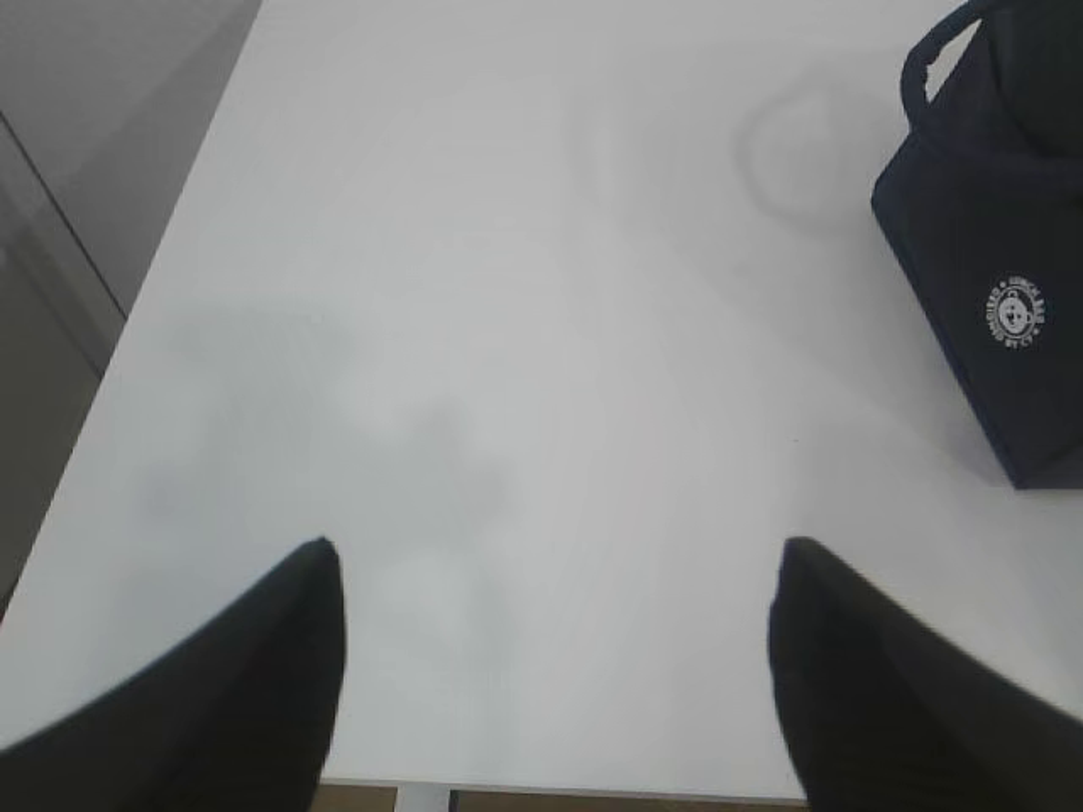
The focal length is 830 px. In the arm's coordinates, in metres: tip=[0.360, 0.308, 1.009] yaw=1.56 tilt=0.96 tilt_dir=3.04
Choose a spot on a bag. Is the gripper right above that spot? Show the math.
Bag: at (999, 286)
Going straight down, the gripper lands at: (480, 801)
Error right in the picture ≈ 0.200 m
Error up in the picture ≈ 0.186 m
Picture right, in the arm's axes = (cos(yaw), sin(yaw)) = (cos(1.56), sin(1.56)) = (0.011, 1.000)
Picture up, in the arm's axes = (-sin(yaw), cos(yaw)) = (-1.000, 0.011)
Move = error right × picture right + error up × picture up = 0.200 × (0.011, 1.000) + 0.186 × (-1.000, 0.011) = (-0.184, 0.202) m
New position = tip + move = (0.360, 0.308) + (-0.184, 0.202) = (0.176, 0.510) m
Distance to move = √((-0.184)² + 0.202²) = 0.273 m
Lined up (within 0.02 m)? 0.273 ≥ 0.02, so no
